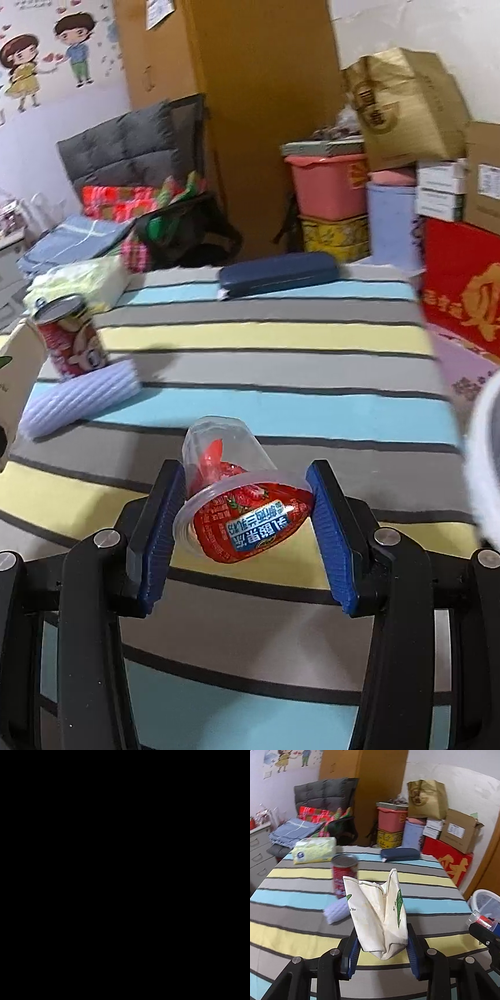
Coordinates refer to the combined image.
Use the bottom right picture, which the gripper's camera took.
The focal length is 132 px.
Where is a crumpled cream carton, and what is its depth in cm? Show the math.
Position in the image: (379, 916)
Endpoints: (352, 920), (404, 909)
Size in the image = sqrt((404 - 352)^2 + (920 - 909)^2) = 53 px
Actual size ≈ 4.4 cm
Depth = focal length * actual size / size in the image = 132 * 4.4 / 53 = 11.0 cm
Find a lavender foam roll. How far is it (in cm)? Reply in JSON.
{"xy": [337, 913], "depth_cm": 20.6}
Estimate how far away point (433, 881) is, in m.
0.359
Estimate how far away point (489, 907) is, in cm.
37.9
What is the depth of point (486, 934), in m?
0.113
